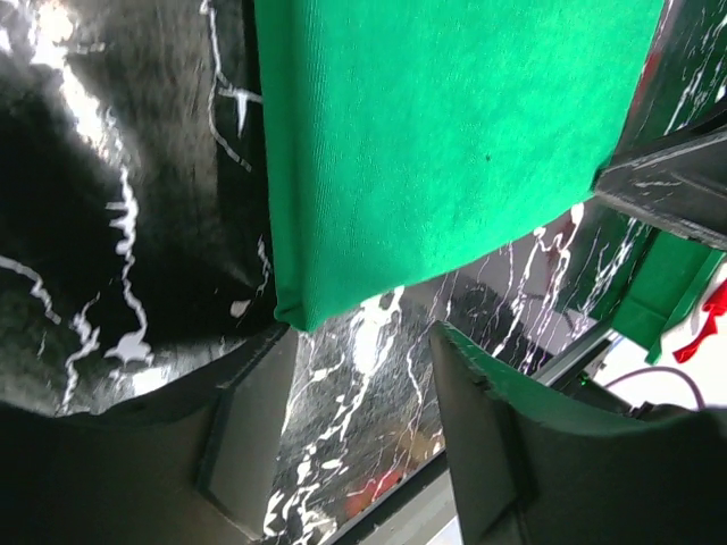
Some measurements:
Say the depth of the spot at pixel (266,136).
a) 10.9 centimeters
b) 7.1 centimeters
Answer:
a
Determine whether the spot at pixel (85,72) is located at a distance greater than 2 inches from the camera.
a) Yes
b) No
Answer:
a
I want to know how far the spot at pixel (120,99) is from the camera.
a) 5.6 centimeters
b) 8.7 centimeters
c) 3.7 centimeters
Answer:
b
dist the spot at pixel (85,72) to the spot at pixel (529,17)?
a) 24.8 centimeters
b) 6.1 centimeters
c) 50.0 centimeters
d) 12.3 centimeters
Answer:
d
